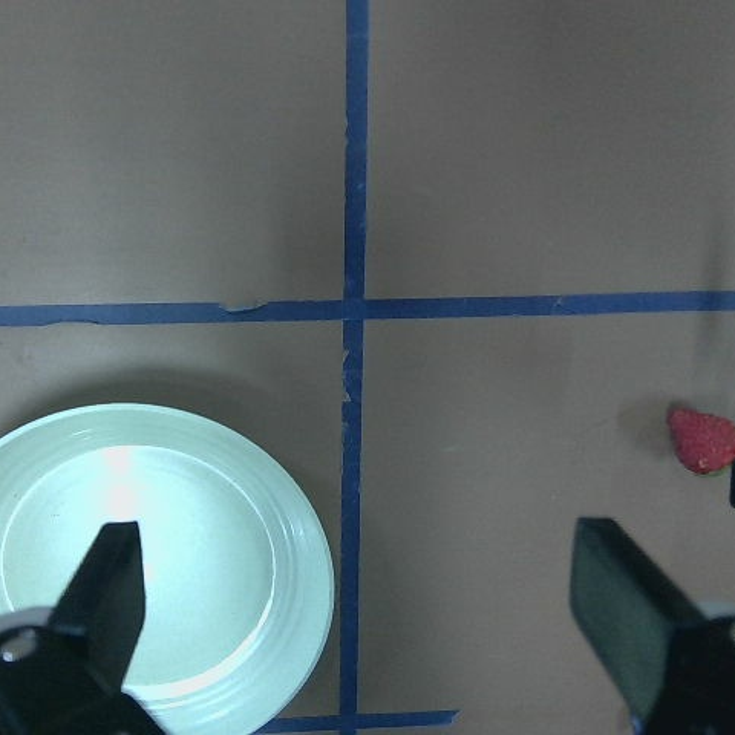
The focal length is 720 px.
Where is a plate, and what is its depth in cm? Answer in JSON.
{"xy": [236, 552], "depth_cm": 36.3}
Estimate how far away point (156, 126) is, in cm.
31.6
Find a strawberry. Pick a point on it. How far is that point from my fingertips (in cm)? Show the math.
Where the fingertips would meet: pixel (355, 539), depth ≈ 15.9 cm
Strawberry: pixel (709, 443), depth ≈ 34.4 cm
Ahead = object depth - fingertip depth = 34.4 - 15.9 = 18.5 cm
Right of the fingertips ≈ 18.4 cm
Down from the fingertips ≈ -0.1 cm
Total distance = sqrt(ahead^2 + right^2 + down^2) = sqrt(18.5^2 + 18.4^2 + (-0.1)^2) = 26.1 cm
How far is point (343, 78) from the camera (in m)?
0.315
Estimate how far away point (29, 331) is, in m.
0.336
